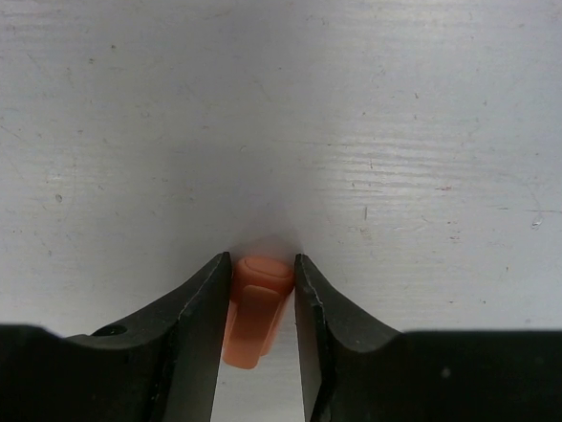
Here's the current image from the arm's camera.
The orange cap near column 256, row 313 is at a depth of 14.5 cm.
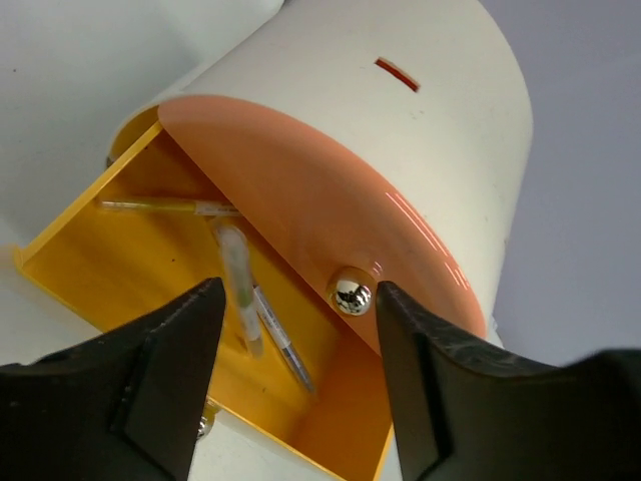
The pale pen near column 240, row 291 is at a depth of 25.1 cm.
